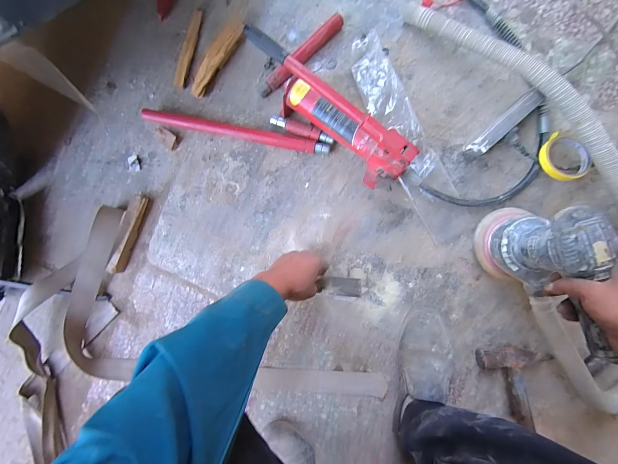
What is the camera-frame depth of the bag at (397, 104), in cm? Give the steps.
Edges: (355, 39), (425, 178)
Physical span across the line of sight: about 34.0 cm
Apparent span = sqrt((425 - 355)^2 + (178 - 39)^2) = 156 px
Focal length: about 270 px
Depth = focal length * physical span / apparent span = 270 * 34.0 / 156 = 58.8 cm
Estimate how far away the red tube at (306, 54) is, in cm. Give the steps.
Edges: (260, 94), (342, 17)
Physical span across the line of sight: about 25.6 cm
Apparent span = sqrt((342 - 260)^2 + (94 - 17)^2) = 112 px
Depth = focal length * physical span / apparent span = 270 * 25.6 / 112 = 61.7 cm
